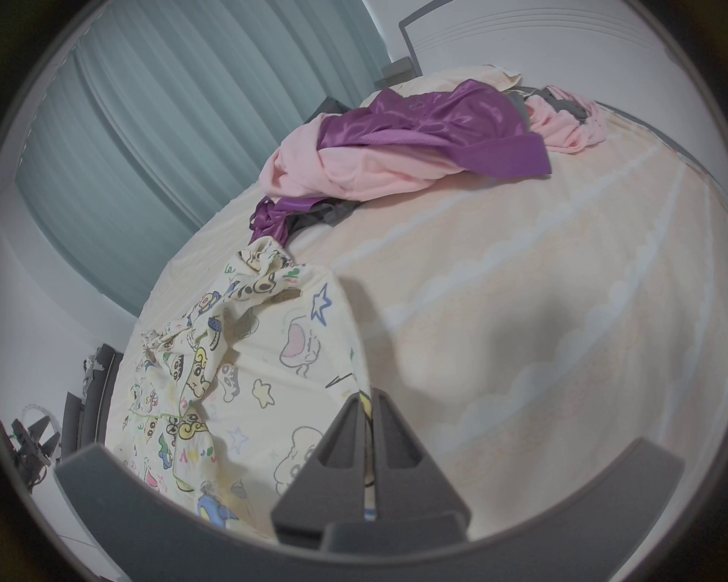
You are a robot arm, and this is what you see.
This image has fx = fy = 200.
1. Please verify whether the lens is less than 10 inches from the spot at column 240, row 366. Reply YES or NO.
YES.
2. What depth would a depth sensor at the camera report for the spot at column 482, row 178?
It's about 6.6 inches away.
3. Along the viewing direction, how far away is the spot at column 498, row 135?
Estimated at 5.2 inches.
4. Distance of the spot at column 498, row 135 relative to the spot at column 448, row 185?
About 2.9 inches apart.
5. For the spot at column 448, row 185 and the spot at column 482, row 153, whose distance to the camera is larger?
The spot at column 448, row 185 lies farther out.
